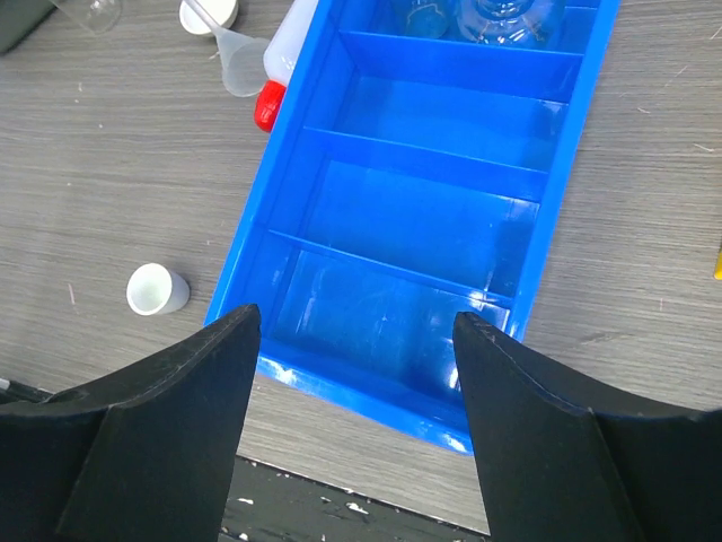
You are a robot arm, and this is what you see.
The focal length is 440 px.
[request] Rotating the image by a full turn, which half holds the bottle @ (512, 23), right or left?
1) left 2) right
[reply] 2
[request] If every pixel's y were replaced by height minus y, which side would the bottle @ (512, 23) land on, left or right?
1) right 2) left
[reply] 1
